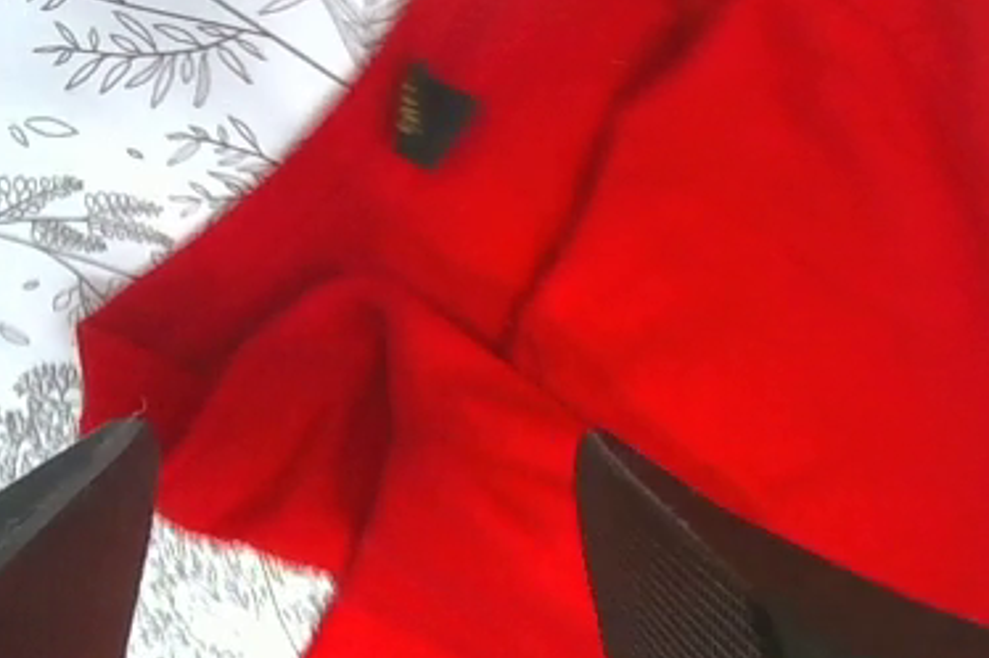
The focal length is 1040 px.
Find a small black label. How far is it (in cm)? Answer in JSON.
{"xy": [435, 120], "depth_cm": 19.3}
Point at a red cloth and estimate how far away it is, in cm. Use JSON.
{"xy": [813, 159], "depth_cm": 19.7}
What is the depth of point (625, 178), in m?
0.20
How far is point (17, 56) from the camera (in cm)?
18.9
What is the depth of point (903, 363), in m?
0.22
